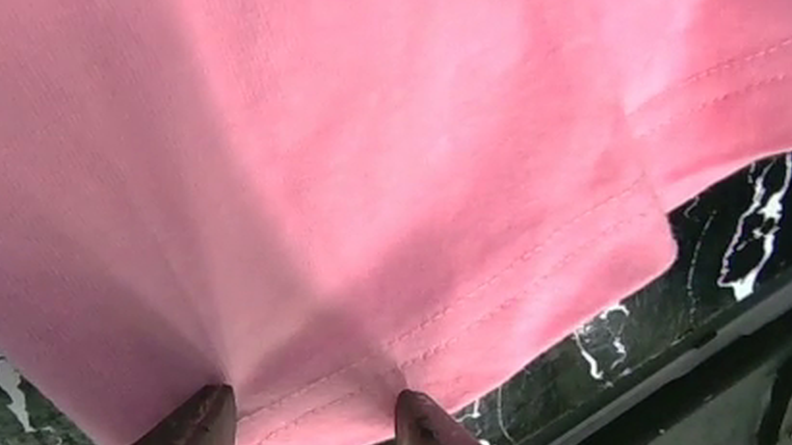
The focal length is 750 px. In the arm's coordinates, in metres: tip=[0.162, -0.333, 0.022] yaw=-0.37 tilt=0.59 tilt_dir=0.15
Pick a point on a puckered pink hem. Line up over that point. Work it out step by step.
Puckered pink hem: at (355, 395)
Going straight down, the gripper lands at: (303, 404)
Gap right in the picture ≈ 0.011 m
Gap up in the picture ≈ 0.000 m
Picture right, in the arm's axes = (cos(yaw), sin(yaw)) = (cos(-0.37), sin(-0.37)) = (0.932, -0.362)
Picture up, in the arm's axes = (-sin(yaw), cos(yaw)) = (0.362, 0.932)
Move = gap right × picture right + gap up × picture up = 0.011 × (0.932, -0.362) + 0.000 × (0.362, 0.932) = (0.010, -0.004) m
Goal = tip + move = (0.162, -0.333) + (0.010, -0.004) = (0.172, -0.337) m
Length of the move = √(0.010² + (-0.004)²) = 0.011 m
Lined up before moving (within 0.02 m)? 0.011 < 0.02, so yes
